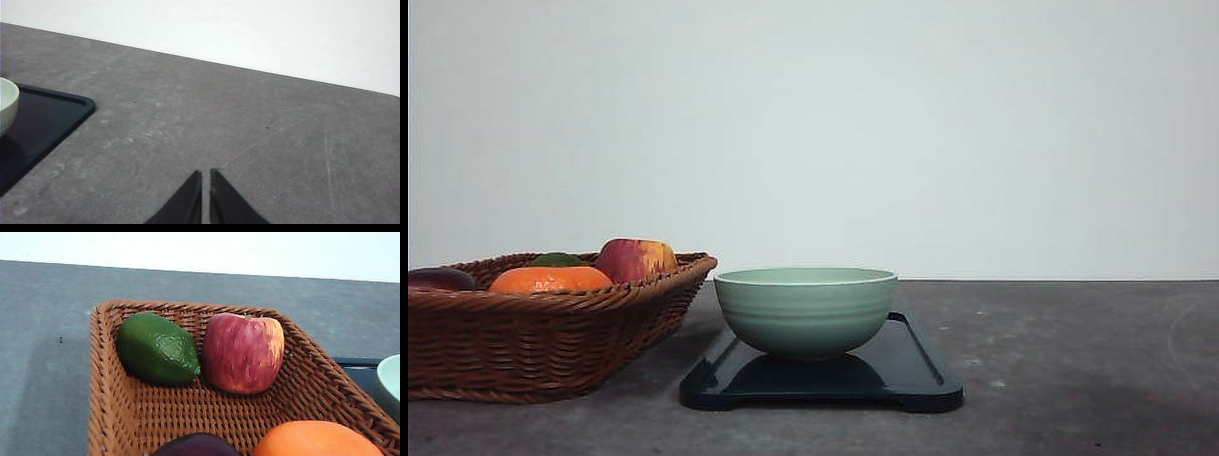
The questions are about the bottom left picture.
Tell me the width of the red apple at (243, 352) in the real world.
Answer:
6.8cm
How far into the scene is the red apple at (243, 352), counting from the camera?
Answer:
33.9cm
